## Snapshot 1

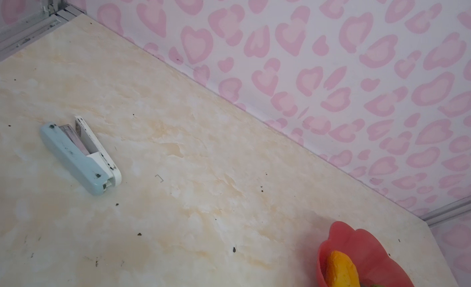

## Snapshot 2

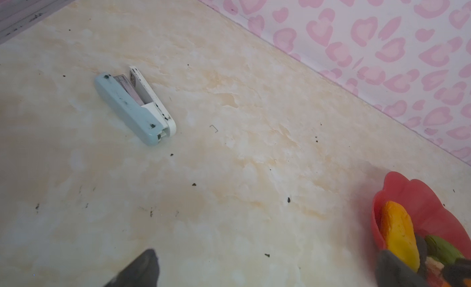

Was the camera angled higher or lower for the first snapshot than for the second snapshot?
Higher.

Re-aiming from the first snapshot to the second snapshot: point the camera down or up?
Down.

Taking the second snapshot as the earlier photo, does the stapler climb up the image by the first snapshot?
No.

